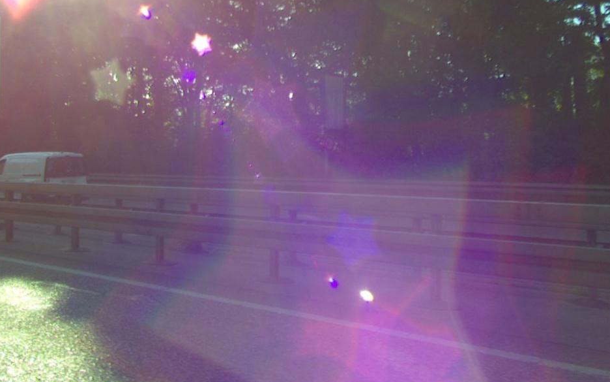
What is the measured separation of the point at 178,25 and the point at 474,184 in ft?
42.5

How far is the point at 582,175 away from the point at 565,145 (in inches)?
48.9

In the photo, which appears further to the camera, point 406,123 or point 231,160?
point 231,160

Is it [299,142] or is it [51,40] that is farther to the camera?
[51,40]

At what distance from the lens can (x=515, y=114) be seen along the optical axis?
73.9 ft

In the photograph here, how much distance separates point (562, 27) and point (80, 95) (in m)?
25.2

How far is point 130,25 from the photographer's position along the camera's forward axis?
91.6 ft

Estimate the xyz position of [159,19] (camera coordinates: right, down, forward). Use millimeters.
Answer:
(-5902, -6736, 25658)

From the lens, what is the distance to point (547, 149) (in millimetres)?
21827

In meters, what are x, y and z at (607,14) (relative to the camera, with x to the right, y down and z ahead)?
(9.69, -5.56, 21.83)

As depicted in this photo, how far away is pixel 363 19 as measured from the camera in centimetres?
2377

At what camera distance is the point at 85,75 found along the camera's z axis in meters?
31.6

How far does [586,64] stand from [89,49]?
18.8 m

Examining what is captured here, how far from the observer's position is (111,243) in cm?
1177

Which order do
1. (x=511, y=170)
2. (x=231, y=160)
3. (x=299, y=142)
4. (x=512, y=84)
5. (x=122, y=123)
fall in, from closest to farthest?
(x=511, y=170), (x=512, y=84), (x=299, y=142), (x=231, y=160), (x=122, y=123)

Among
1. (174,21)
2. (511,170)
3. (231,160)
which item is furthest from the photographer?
(231,160)

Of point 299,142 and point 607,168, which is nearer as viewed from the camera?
point 607,168

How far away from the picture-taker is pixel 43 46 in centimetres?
3057

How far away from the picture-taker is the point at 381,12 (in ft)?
70.6

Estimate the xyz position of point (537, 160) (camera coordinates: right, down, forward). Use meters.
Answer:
(7.42, -0.99, 21.86)

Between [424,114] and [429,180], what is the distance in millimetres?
2664

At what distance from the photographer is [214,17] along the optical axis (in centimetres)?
2658

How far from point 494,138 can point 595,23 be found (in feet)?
14.7
